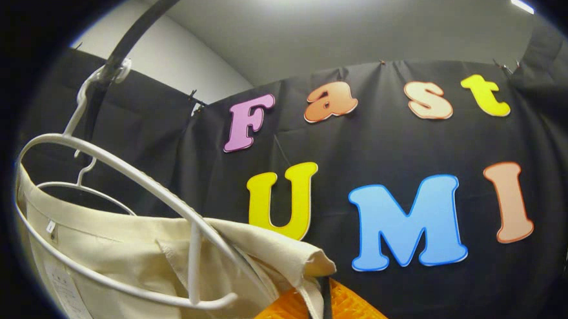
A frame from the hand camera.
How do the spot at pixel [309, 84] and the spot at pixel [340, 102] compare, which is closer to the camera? I'd say the spot at pixel [340, 102].
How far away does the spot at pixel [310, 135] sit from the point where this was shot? I'd say 30.8 inches.
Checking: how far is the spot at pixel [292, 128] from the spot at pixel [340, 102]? My estimate is 9.1 inches.
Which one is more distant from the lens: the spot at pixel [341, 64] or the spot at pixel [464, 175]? The spot at pixel [341, 64] is further.
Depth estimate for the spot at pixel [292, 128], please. 33.2 inches from the camera.
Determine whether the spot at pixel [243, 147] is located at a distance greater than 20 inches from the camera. yes
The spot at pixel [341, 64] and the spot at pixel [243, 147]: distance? Best guess: 76.5 inches.
